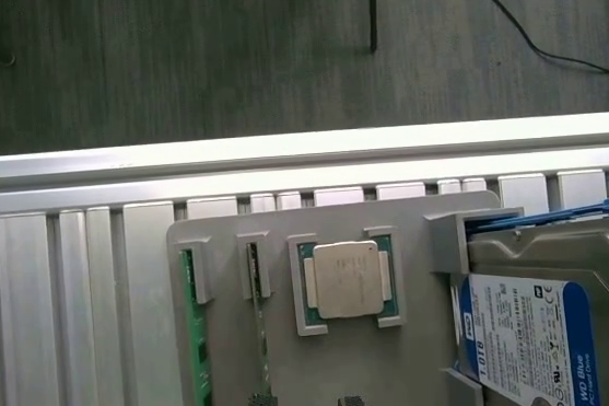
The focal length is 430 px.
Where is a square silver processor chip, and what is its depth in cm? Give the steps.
Position in the image: (347, 267)
Endpoints: (344, 242), (351, 317)
Apparent size = √((351 - 344)² + (317 - 242)²) = 75 px
True size ≈ 4.3 cm
Depth = focal length · true size / apparent size = 430 · 4.3 / 75 = 24.7 cm
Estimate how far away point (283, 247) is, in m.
0.26
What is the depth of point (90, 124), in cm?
110.3
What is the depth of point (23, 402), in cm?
26.2
